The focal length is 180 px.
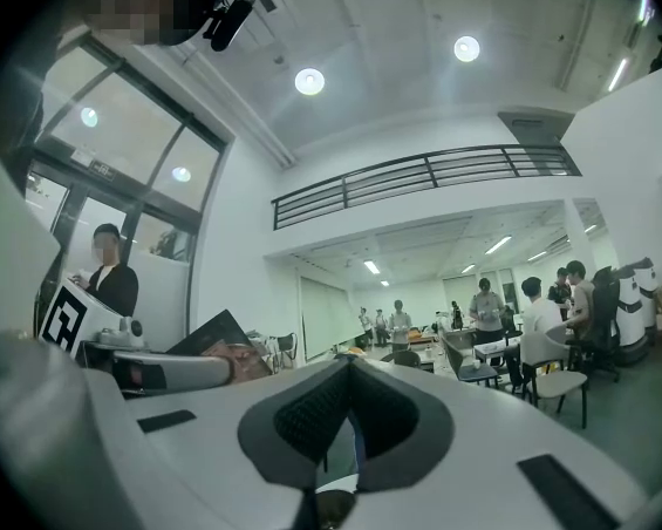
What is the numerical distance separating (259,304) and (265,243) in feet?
4.208

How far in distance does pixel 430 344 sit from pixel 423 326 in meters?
1.085

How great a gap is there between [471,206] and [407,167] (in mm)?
1458

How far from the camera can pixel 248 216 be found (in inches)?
136.64

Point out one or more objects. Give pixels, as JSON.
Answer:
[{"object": "packet", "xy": [222, 339]}]

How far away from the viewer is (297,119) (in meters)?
3.482

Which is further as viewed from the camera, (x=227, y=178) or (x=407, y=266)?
(x=407, y=266)

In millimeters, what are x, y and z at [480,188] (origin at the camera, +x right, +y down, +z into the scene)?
(2409, -1291, 2179)

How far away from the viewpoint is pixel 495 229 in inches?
122.55

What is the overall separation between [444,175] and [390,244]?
1847 mm

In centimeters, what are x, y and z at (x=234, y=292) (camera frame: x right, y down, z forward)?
(-168.2, 46.8, 291.0)

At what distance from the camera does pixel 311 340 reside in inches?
184.05

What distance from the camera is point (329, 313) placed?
5.901 meters

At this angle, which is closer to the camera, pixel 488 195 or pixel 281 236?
pixel 488 195

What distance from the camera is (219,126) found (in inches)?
116.49

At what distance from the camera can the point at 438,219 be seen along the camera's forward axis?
2.509 meters

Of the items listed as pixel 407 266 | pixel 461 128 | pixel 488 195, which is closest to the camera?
pixel 488 195

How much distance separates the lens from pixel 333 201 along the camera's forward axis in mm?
3434
